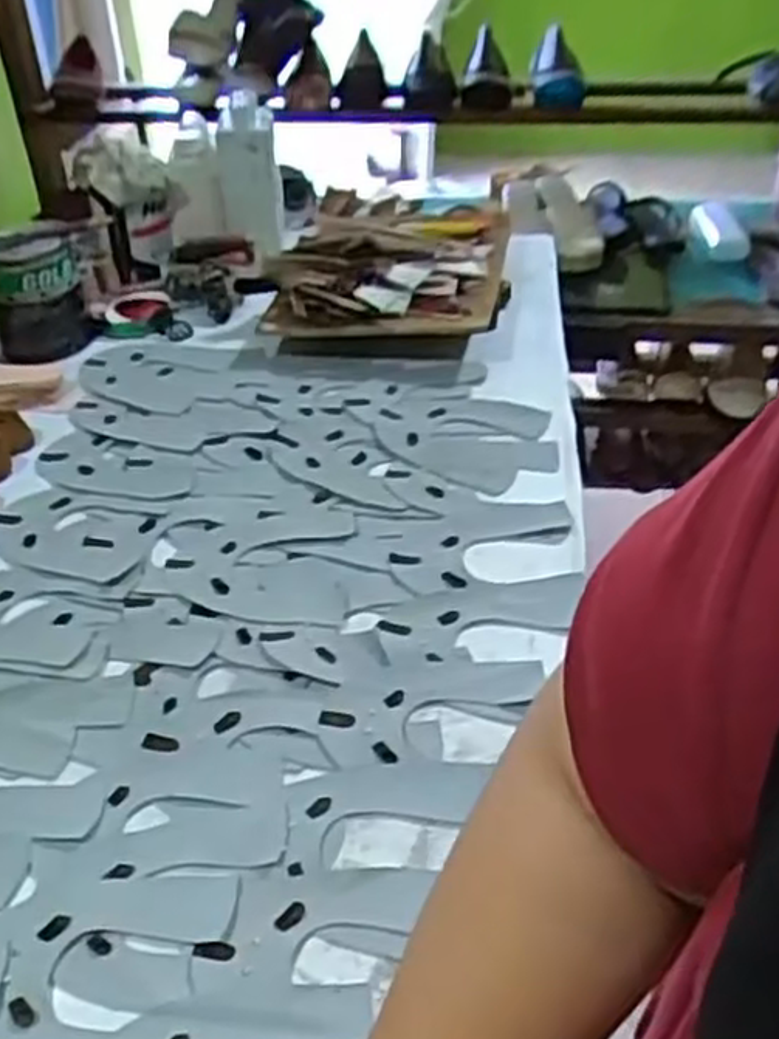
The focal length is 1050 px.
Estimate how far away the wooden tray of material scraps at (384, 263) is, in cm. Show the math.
Opposite edges: (273, 274), (504, 266)
Physical size ≈ 28.2 cm
Apparent size = √((504 - 273)² + (274 - 266)²) = 231 px
Depth = focal length · physical size / apparent size = 1050 · 28.2 / 231 = 128.2 cm
